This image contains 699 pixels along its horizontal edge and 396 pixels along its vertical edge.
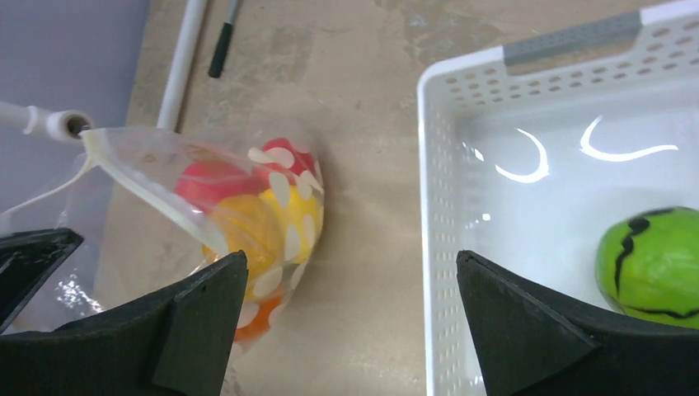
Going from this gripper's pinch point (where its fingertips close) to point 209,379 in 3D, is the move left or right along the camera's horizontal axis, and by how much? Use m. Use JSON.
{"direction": "left", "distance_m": 0.044}

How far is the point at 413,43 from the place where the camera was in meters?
0.383

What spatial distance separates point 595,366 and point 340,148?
35.9 cm

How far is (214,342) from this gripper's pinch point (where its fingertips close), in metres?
0.058

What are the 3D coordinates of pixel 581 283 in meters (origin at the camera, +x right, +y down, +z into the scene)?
(0.177, 0.063, 0.279)

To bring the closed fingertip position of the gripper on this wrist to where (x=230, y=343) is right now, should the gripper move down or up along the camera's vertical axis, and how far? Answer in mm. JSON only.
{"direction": "down", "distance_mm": 25}

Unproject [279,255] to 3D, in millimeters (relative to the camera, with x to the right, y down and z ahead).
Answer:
(-63, 43, 295)

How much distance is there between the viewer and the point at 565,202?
29.2cm

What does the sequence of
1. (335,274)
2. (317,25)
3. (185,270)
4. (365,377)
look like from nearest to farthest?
(365,377), (335,274), (317,25), (185,270)

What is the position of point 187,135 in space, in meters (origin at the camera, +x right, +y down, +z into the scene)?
(-0.256, -0.102, 0.541)

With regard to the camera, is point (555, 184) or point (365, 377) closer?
point (555, 184)

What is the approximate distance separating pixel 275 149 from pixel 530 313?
30.9 cm

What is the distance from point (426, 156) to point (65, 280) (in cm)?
65.8

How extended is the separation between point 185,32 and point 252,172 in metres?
0.361

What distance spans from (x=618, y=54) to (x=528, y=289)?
0.234 metres

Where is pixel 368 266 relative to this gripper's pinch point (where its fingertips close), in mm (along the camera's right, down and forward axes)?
(15, 40, 222)

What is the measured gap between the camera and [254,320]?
0.986ft

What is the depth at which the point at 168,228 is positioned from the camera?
0.532 m

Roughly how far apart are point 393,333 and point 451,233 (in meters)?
0.117

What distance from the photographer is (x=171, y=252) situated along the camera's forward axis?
521 mm

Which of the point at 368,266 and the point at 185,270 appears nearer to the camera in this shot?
the point at 368,266

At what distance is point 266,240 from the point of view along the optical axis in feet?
0.925

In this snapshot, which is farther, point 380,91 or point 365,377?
point 380,91

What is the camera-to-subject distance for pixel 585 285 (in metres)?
0.278

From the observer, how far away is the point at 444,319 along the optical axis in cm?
27.3

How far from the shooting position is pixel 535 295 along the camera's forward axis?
95mm

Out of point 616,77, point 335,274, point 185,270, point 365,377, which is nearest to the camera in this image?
point 616,77
